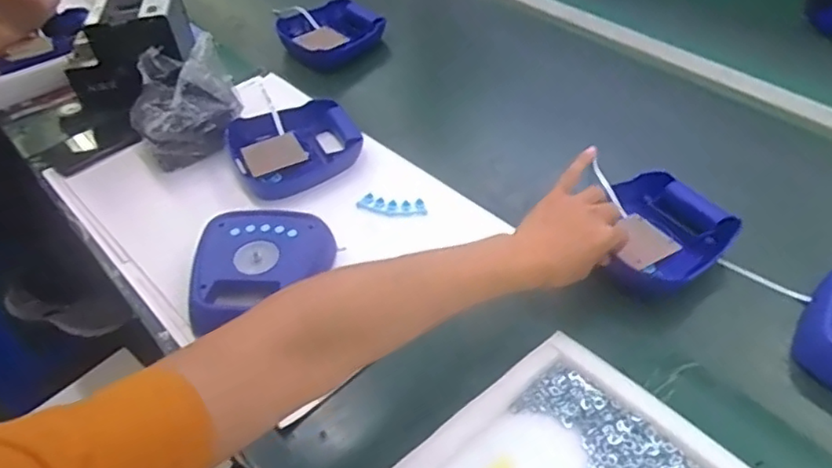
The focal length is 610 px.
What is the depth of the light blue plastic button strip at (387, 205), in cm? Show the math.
Edge pixels: (356, 202), (427, 210)
Real size ≈ 9.6 cm
Size in pixels = sqrt((427 - 356)^2 + (210 - 202)^2) = 71 px
Distance = focal length * real size / size in pixels = 610 * 9.6 / 71 = 82.5 cm
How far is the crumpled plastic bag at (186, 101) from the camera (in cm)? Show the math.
Edge pixels: (150, 48), (202, 159)
Real size ≈ 18.0 cm
Size in pixels = sqrt((202 - 150)^2 + (159 - 48)^2) = 123 px
Distance = focal length * real size / size in pixels = 610 * 18.0 / 123 = 89.3 cm
